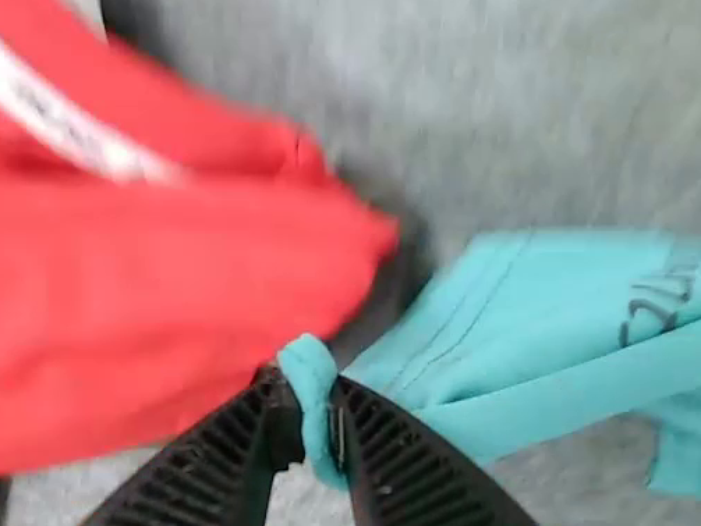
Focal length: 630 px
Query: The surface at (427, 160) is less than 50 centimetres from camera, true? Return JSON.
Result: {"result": true}
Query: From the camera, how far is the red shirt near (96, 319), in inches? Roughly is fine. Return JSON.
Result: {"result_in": 6}
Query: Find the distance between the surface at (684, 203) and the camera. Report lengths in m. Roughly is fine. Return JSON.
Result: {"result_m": 0.22}
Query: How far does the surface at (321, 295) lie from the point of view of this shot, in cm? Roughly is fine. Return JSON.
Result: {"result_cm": 17}
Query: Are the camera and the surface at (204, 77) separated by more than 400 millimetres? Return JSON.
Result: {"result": false}
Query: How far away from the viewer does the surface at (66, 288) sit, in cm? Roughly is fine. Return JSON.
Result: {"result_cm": 16}
